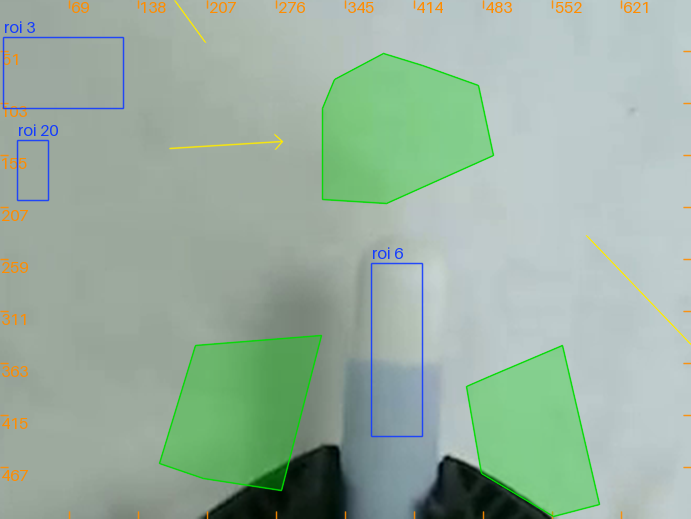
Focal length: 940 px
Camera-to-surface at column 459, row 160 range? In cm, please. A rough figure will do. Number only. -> 15
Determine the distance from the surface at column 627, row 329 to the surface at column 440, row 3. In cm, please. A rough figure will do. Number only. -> 6
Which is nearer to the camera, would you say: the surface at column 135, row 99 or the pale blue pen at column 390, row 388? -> pale blue pen at column 390, row 388
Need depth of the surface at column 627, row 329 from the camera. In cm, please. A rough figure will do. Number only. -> 14
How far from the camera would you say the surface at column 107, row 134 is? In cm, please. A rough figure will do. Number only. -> 15
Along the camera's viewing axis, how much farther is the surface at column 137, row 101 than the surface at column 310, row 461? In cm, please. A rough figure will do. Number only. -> 2
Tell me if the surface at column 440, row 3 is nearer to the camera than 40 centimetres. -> yes
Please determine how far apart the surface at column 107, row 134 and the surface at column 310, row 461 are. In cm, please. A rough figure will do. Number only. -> 6
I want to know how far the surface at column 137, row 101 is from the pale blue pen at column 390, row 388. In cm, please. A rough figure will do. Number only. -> 6
